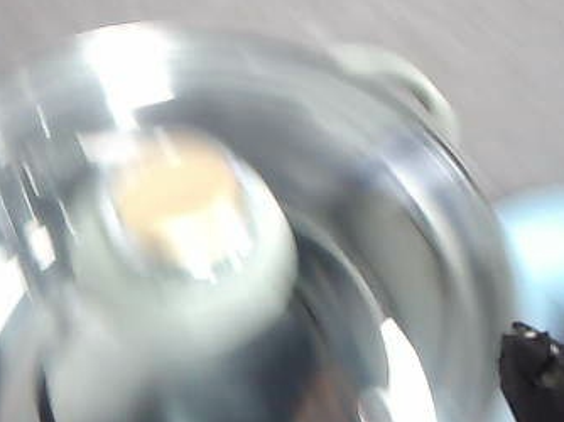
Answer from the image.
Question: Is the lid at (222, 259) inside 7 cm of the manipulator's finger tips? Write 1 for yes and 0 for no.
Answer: 0

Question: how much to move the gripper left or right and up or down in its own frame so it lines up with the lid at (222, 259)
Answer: 0.8 cm left, 2.8 cm down

